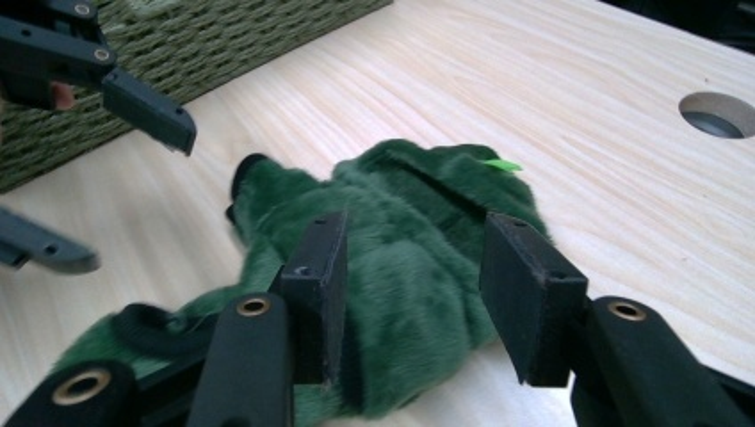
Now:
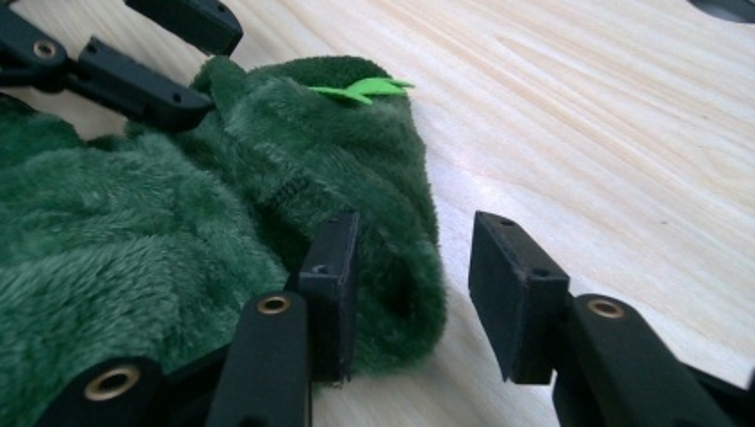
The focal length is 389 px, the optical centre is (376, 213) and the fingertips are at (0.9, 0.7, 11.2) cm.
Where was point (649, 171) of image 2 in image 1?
[670, 227]
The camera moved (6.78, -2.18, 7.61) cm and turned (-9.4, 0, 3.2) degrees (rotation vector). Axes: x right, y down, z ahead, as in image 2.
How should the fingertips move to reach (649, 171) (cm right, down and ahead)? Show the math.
Same point in image 1: (670, 227)
Lens distortion: small
Corrected for the turn = (670, 227) rotated by (9.4, 0, -3.2) degrees = (672, 146)
Shift in y = 146 − 171 = -25 px
Pixels from centre = 146 − 213 = -67 px
Depth = (focal length × move down − pixels from centre × move ahead) / shift = (389 × (-2.18) − (-67) × 7.61) / (-25) = (-848.02 − (-509.87)) / (-25) = -338.15 / (-25) = 13.5 cm
Right of the camera = (x − centre x) × depth / focal length = (649 − 376) × 13.5 / 389 = 9.5 cm
Down from the camera = (y − centre y) × depth / focal length = (171 − 213) × 13.5 / 389 = -1.5 cm
From the fingertips = (right, down, depth) − fingertips = (9.5, -1.5, 13.5) − (0.9, 0.7, 11.2) = (8.6, -2.2, 2.3) cm
Between the fingers? no
